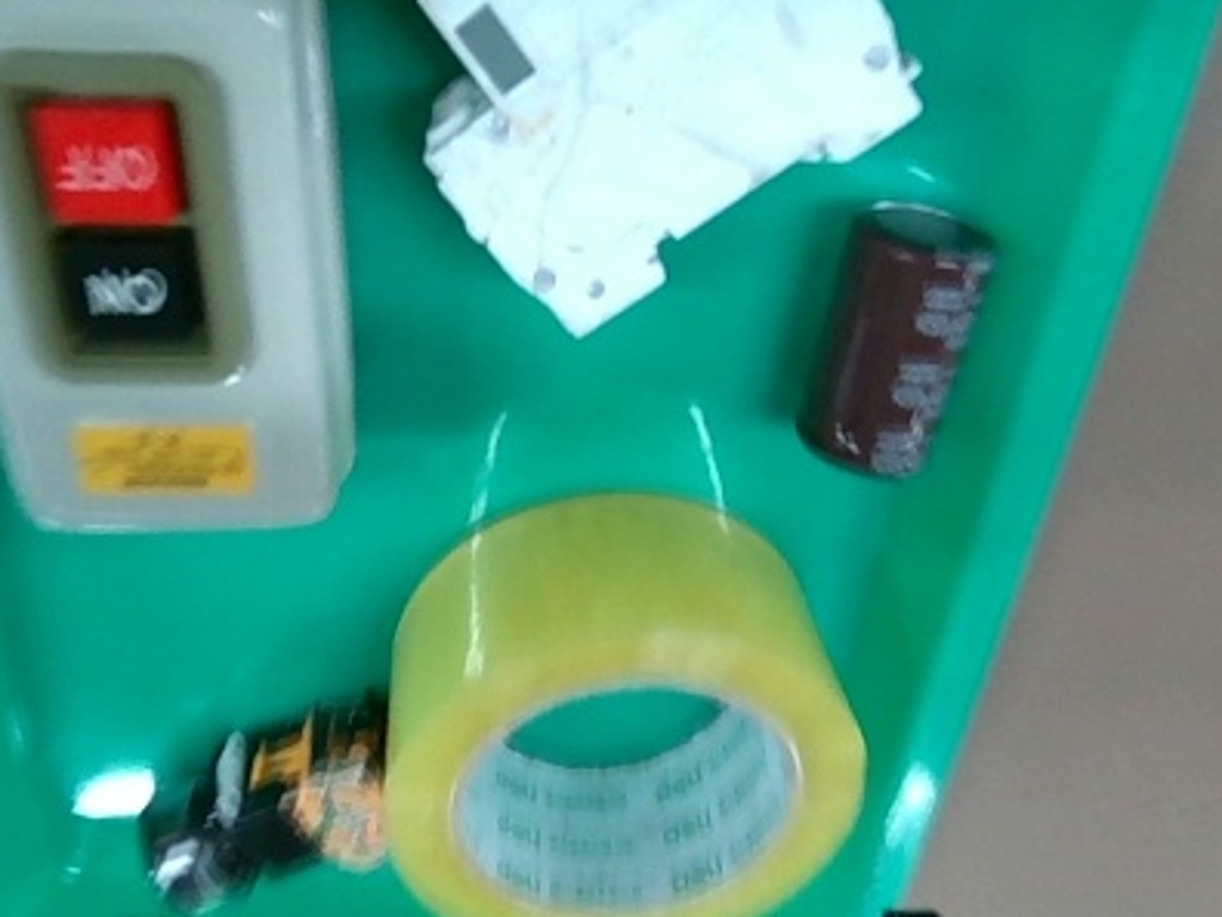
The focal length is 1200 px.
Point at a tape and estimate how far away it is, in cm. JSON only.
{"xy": [621, 748], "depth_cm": 33.4}
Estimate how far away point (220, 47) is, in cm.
17.6
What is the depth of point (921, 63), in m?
0.232
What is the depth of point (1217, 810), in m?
0.375
